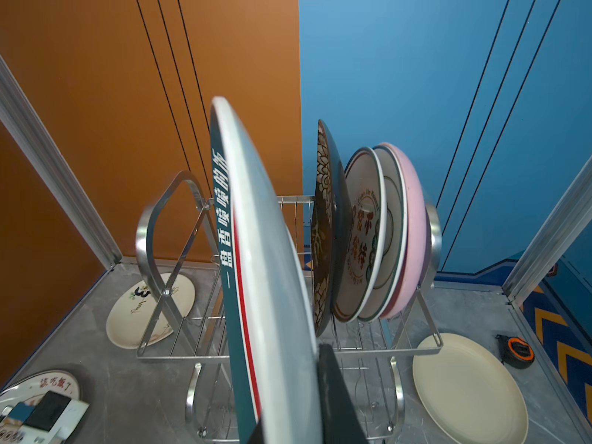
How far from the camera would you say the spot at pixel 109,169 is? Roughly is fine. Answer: 65 cm
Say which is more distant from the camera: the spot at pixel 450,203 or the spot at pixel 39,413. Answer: The spot at pixel 450,203
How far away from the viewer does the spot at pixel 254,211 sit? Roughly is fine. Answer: 8 cm
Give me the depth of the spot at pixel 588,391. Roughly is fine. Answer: 49 cm
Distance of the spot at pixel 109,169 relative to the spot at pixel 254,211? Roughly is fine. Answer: 74 cm
